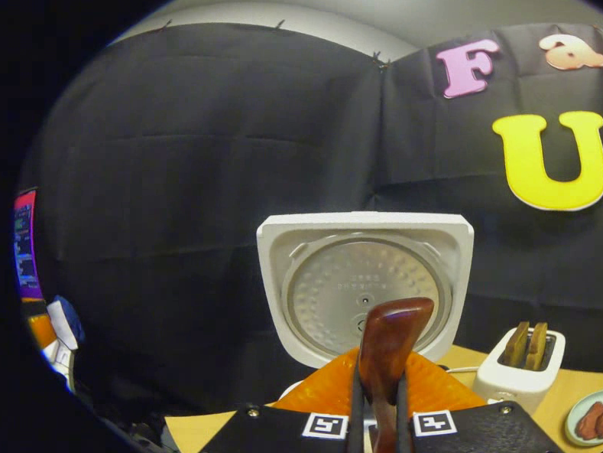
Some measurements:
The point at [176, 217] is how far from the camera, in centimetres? 76.7 cm
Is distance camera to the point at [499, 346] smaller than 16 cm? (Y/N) N
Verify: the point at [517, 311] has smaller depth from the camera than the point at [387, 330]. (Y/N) N
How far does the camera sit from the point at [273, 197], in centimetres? 85.2 cm
